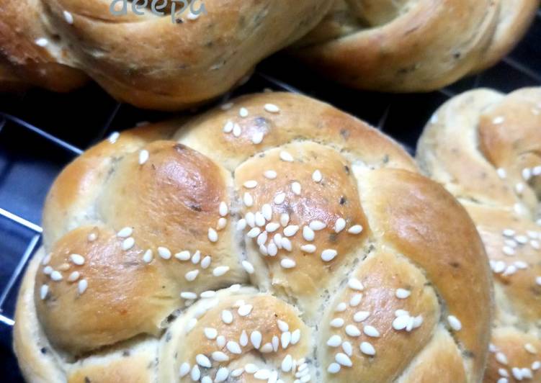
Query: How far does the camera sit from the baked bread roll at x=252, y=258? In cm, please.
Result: Roughly 18.7cm from the viewpoint.
